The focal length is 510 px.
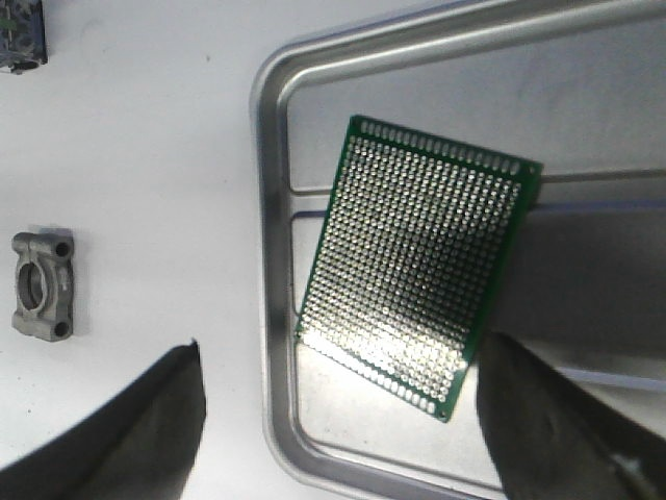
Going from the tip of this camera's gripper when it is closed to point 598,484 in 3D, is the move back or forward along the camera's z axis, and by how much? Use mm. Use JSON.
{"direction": "back", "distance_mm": 49}

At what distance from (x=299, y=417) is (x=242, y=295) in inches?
2.00

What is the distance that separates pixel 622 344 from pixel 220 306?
5.65 inches

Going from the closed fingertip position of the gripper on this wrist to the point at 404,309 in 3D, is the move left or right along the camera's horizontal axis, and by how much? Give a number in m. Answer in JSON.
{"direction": "right", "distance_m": 0.021}

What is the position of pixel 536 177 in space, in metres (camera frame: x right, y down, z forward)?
(0.054, -0.017, 0.138)

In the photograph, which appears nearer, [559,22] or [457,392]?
[559,22]

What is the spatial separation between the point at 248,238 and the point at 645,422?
13.9cm

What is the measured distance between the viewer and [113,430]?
0.262 ft

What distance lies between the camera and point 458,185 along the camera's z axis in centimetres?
14.9

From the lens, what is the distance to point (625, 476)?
0.210 feet

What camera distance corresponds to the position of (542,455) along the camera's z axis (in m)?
0.086

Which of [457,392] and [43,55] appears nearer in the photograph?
[457,392]

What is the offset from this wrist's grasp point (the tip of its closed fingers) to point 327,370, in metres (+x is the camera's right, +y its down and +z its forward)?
(-0.004, 0.015, 0.063)

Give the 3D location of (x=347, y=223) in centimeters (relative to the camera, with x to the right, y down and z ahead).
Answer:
(0.3, -0.5, 17.0)

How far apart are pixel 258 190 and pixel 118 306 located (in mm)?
113

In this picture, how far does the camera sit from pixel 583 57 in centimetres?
13.0

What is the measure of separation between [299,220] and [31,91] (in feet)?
0.621

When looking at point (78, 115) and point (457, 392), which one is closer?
point (457, 392)

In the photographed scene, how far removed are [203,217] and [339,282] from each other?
7.1 cm

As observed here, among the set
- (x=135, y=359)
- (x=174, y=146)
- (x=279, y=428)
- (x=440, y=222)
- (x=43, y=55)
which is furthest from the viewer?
(x=43, y=55)

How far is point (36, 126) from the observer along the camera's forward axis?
0.274 metres

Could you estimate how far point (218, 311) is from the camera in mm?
210

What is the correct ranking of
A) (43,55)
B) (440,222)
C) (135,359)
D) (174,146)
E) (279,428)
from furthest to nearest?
(43,55) → (135,359) → (174,146) → (279,428) → (440,222)

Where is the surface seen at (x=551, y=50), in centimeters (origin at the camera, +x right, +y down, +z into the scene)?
(5.6, -4.9, 13.4)

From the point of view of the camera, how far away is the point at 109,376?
253 mm

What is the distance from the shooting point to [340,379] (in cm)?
17.8

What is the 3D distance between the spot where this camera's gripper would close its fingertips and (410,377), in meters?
0.052
